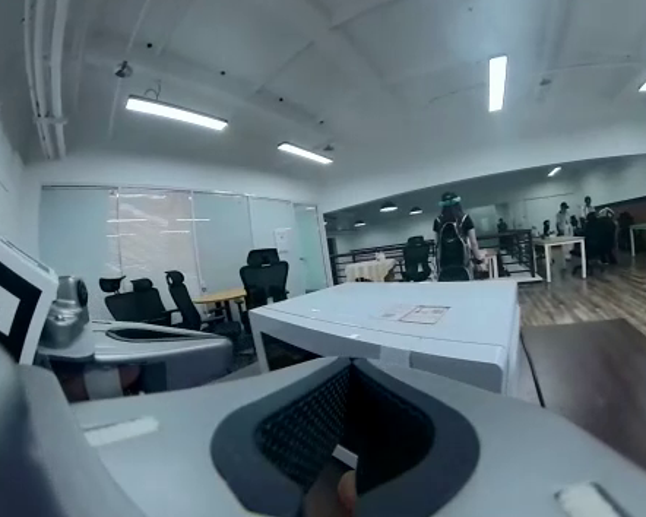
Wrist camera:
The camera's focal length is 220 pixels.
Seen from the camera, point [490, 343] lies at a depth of 0.148 metres.
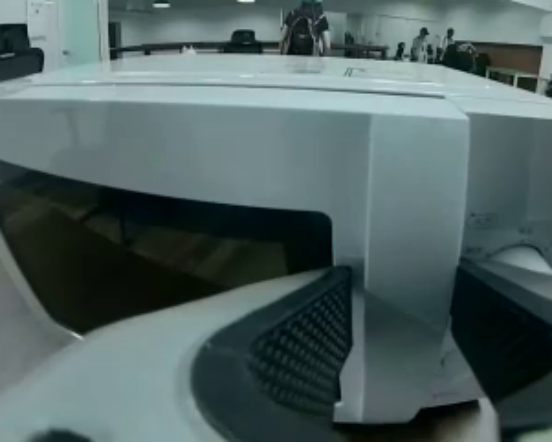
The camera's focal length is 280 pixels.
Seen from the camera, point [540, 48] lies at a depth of 3.093 metres.
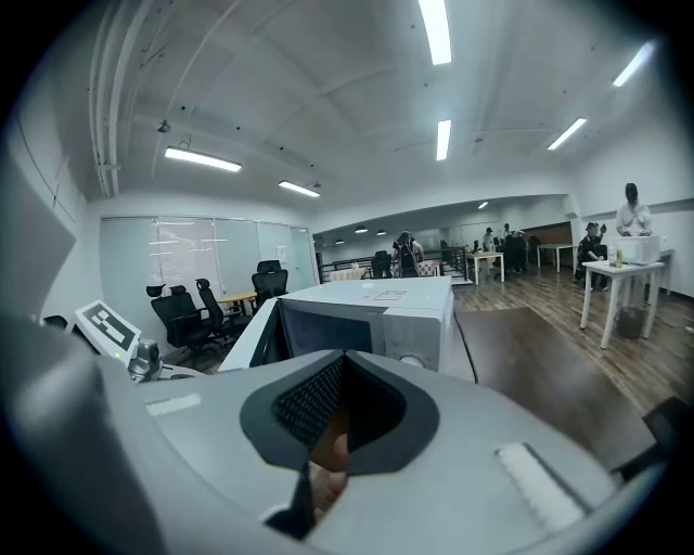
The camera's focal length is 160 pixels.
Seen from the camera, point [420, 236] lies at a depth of 5.576 metres.
